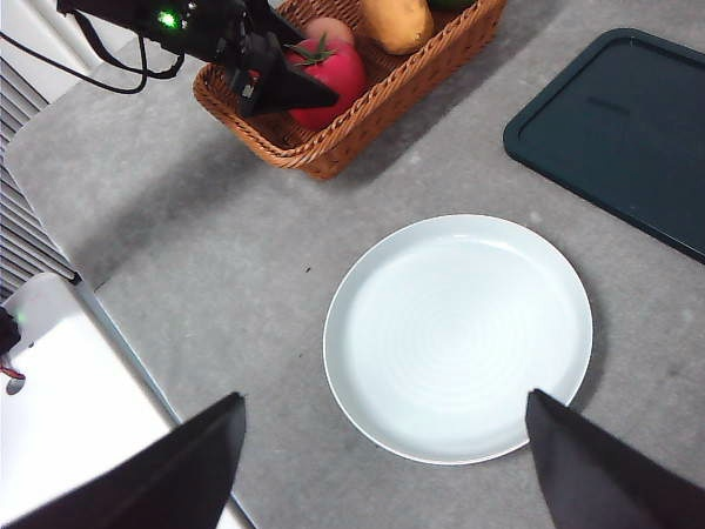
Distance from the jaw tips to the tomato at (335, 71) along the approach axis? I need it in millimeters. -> 396 millimeters
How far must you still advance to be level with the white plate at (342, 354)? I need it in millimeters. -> 237 millimeters
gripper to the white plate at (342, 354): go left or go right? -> left
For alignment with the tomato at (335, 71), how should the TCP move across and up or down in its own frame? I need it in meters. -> 0.044 meters to the left / 0.075 meters up
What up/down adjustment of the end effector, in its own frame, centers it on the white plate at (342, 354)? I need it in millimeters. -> 118 millimeters down
